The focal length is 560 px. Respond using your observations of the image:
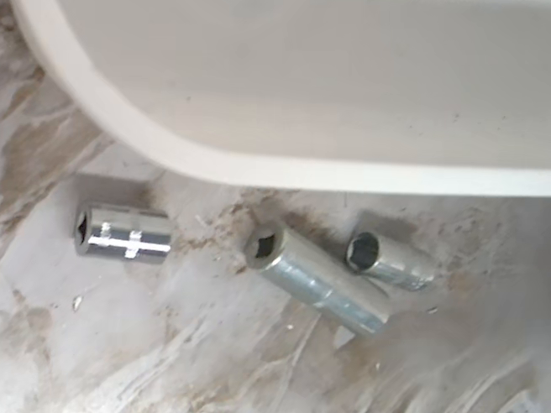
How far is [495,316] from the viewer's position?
9.96 inches

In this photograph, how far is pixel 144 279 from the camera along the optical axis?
172 mm

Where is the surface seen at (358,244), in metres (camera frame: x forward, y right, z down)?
(0.207, 0.023, 0.012)

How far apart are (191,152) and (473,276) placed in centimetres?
16.5

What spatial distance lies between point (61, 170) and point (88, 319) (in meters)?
0.043

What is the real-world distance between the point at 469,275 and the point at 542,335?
0.044m

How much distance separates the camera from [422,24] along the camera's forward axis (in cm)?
21.0

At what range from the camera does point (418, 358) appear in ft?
0.777

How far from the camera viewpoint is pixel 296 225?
19.9 cm

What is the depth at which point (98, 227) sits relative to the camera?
0.488ft

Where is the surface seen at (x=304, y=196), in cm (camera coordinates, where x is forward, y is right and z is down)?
(19.9, 0.7, -0.3)

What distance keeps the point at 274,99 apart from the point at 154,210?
0.050 m

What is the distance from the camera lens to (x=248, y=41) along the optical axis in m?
0.177

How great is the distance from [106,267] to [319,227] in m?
0.074

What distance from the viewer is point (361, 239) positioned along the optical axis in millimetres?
208

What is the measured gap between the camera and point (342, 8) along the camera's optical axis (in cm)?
19.3

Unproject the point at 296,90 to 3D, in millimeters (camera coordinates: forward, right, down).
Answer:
(188, 4, -33)

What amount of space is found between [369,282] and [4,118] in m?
0.124
